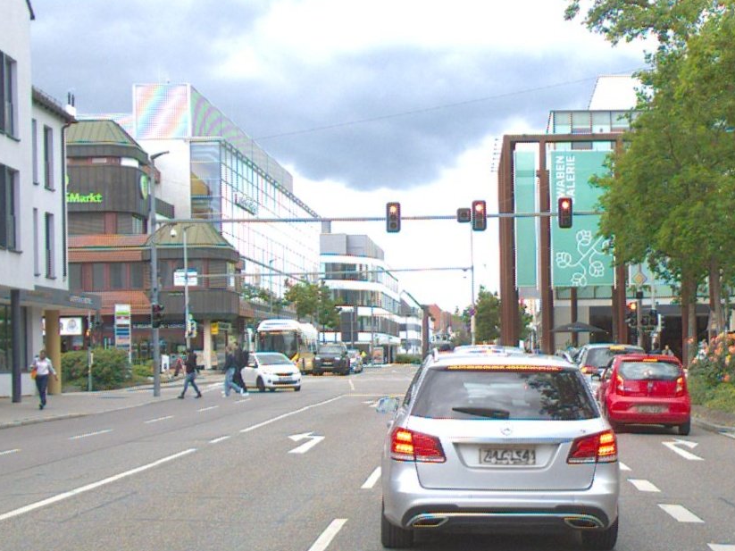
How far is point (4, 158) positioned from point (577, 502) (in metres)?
35.8

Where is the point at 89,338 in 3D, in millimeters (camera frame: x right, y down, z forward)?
(-14703, 3266, 78638)

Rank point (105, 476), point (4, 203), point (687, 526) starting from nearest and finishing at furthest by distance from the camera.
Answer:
point (687, 526) → point (105, 476) → point (4, 203)

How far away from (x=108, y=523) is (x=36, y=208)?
43808 millimetres

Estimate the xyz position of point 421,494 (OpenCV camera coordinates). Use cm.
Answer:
(38, 145, 1003)

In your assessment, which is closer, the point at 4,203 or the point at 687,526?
the point at 687,526

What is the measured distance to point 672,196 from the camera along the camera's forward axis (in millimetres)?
43931

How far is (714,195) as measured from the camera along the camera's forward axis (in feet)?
135

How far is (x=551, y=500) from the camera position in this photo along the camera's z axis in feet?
32.7

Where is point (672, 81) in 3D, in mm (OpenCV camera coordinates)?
(7045, -4271, 33066)

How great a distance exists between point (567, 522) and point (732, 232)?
92.8 ft

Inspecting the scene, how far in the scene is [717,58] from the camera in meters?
27.0

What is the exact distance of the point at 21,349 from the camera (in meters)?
45.5

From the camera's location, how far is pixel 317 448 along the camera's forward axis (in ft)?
72.7

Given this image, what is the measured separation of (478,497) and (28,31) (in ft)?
127

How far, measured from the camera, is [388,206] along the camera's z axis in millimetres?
51692

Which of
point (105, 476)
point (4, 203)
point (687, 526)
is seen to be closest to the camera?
point (687, 526)

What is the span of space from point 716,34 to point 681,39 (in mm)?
6330

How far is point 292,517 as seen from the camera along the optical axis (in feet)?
43.1

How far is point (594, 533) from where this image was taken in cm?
1058

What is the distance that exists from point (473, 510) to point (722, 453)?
500 inches
